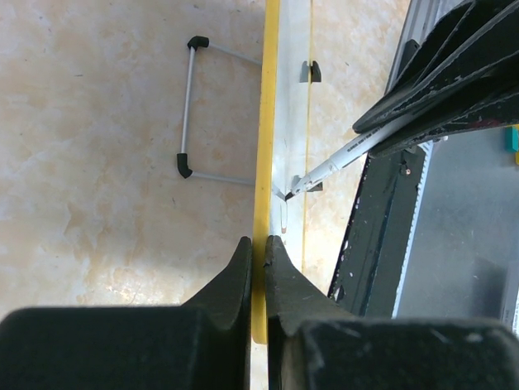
### After a 5.9in push forward along its pointing axis, is the end effector still shy of the white marker at (359,146)? (yes/no)
no

### Which way to the white marker at (359,146) from the tool tip, left or right? Tell me briefly.
Right, I think.

